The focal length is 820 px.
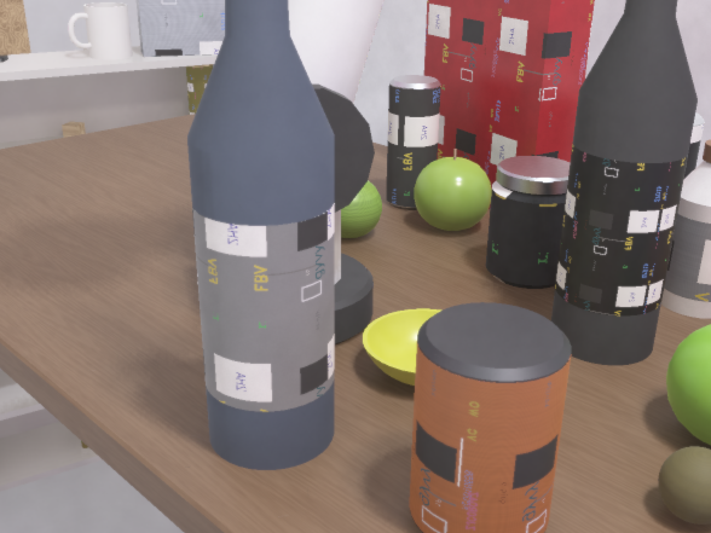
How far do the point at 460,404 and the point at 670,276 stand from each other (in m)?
0.353

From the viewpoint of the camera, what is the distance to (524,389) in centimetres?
36.3

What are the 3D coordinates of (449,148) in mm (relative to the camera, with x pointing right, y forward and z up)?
(105, 907, 132)

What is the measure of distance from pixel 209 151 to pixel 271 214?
0.043m

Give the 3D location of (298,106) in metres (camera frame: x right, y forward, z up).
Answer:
(-0.028, 0.401, 0.078)

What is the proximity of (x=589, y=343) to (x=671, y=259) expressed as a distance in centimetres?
12.8

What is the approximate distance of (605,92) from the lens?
1.688 feet

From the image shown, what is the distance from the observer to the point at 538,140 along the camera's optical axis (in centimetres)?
79.2

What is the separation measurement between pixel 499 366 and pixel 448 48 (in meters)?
0.581

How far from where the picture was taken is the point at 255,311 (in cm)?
42.8

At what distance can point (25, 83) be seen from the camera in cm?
156.7

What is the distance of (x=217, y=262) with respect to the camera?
16.68 inches

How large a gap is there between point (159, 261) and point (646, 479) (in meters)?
0.456

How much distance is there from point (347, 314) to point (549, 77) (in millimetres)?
337

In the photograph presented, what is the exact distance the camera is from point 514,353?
1.228 feet

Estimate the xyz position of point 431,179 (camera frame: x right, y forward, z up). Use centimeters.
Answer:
(7.2, 78.1, 8.3)

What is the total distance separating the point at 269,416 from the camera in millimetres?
454

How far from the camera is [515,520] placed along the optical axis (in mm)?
394
